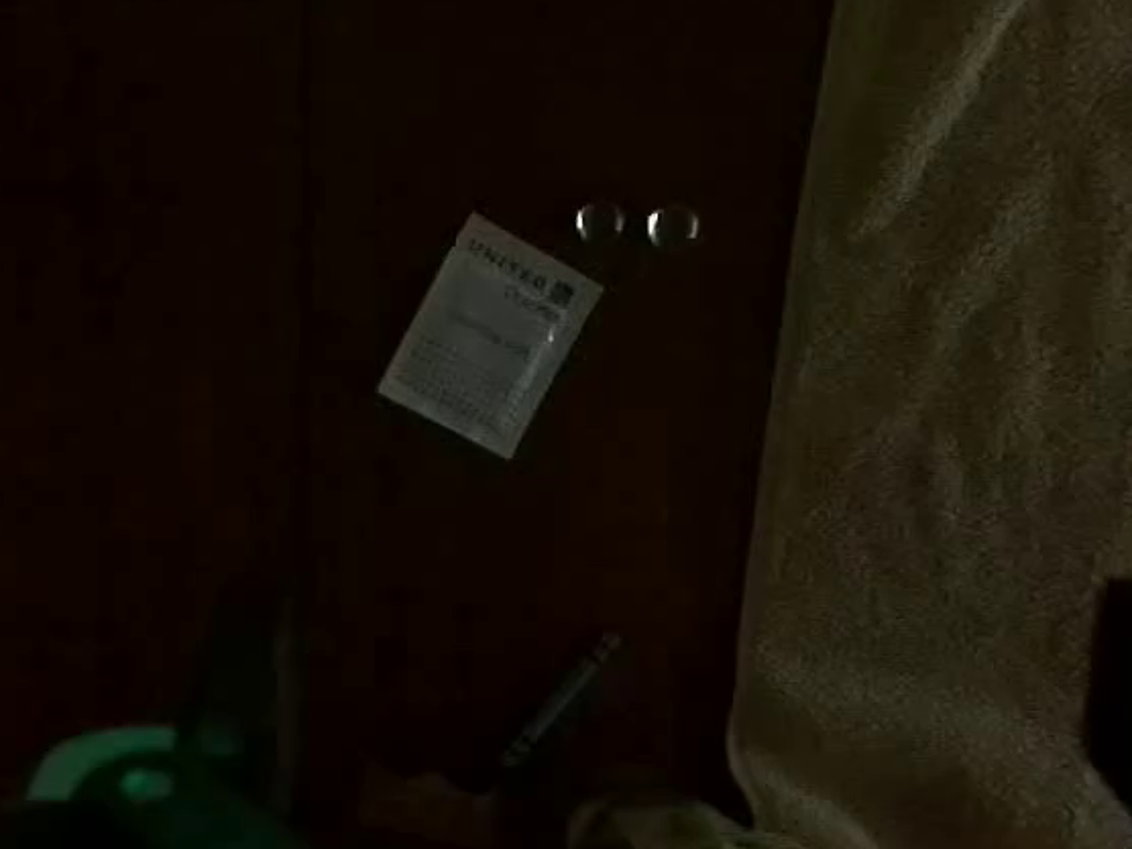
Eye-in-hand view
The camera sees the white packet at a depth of 0.595 m.
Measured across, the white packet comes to 0.063 m.
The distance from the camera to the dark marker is 0.635 m.
